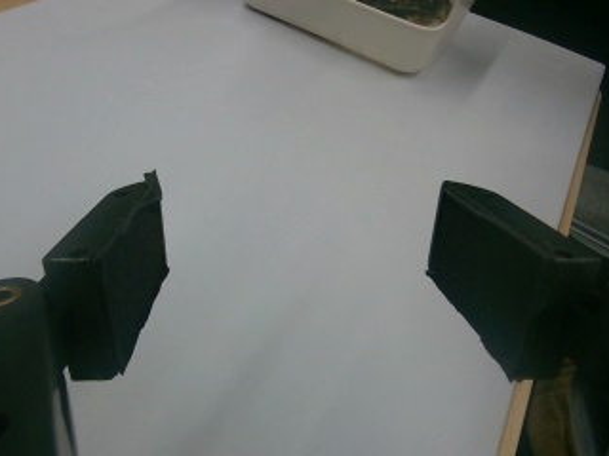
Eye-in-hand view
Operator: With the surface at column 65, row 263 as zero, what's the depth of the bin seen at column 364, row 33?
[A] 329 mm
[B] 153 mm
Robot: [A]
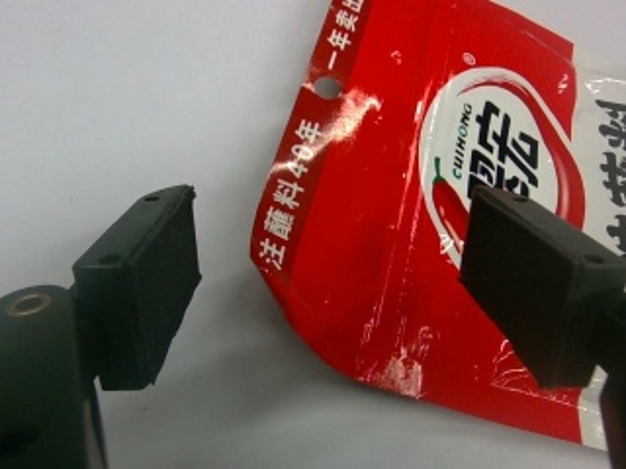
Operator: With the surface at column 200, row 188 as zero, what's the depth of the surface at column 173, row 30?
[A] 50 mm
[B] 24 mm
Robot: [B]
